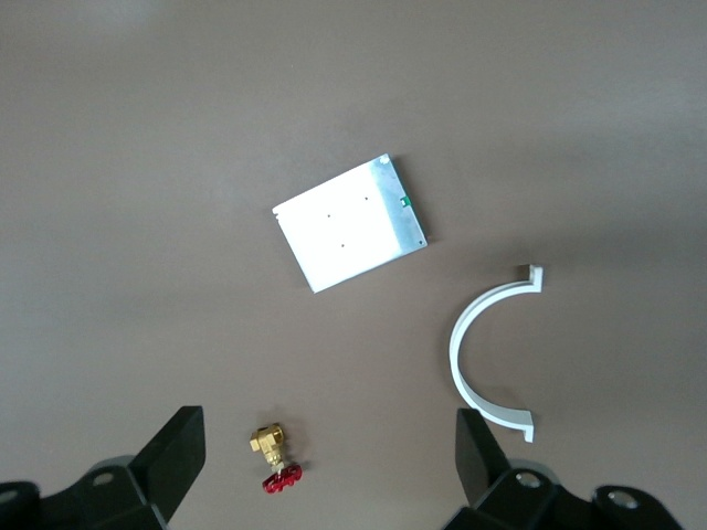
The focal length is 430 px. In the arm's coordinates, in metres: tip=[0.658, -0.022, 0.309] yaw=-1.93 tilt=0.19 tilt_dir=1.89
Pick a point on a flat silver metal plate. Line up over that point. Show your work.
Flat silver metal plate: at (350, 221)
Going straight down, the gripper lands at: (390, 267)
Error right in the image ≈ -0.036 m
Error up in the image ≈ 0.054 m
Image right, in the arm's axes = (cos(yaw), sin(yaw)) = (cos(-1.93), sin(-1.93)) = (-0.352, -0.936)
Image up, in the arm's axes = (-sin(yaw), cos(yaw)) = (0.936, -0.352)
Move = error right × image right + error up × image up = -0.036 × (-0.352, -0.936) + 0.054 × (0.936, -0.352) = (0.063, 0.015) m
New position = tip + move = (0.658, -0.022) + (0.063, 0.015) = (0.721, -0.007) m
Distance to move = √(0.063² + 0.015²) = 0.065 m
Lined up already (within 0.02 m)? 0.065 ≥ 0.02, so no
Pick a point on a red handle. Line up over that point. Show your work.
Red handle: at (289, 476)
Going straight down, the gripper lands at: (390, 267)
Error right in the image ≈ -0.123 m
Error up in the image ≈ -0.264 m
Image right, in the arm's axes = (cos(yaw), sin(yaw)) = (cos(-1.93), sin(-1.93)) = (-0.352, -0.936)
Image up, in the arm's axes = (-sin(yaw), cos(yaw)) = (0.936, -0.352)
Move = error right × image right + error up × image up = -0.123 × (-0.352, -0.936) + (-0.264) × (0.936, -0.352) = (-0.204, 0.208) m
New position = tip + move = (0.658, -0.022) + (-0.204, 0.208) = (0.454, 0.186) m
Distance to move = √((-0.204)² + 0.208²) = 0.291 m
Lined up already (within 0.02 m)? 0.291 ≥ 0.02, so no
